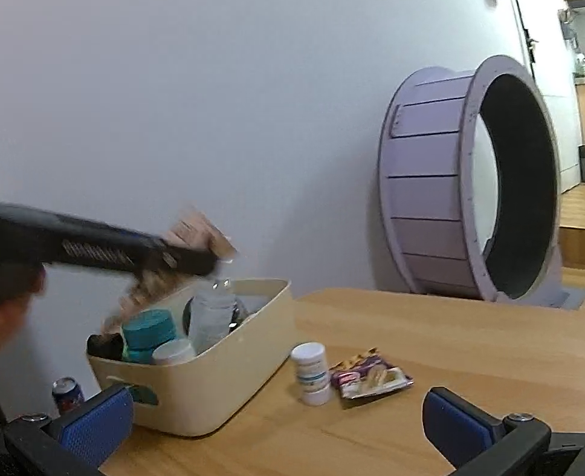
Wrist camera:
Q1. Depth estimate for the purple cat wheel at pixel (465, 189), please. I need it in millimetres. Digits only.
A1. 1043

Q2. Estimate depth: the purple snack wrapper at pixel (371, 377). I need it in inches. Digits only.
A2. 13.5

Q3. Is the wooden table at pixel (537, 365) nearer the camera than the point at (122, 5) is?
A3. Yep

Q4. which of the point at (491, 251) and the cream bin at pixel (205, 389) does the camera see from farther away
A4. point at (491, 251)

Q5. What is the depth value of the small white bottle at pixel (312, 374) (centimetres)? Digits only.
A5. 33.7

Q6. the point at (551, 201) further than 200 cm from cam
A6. Nope

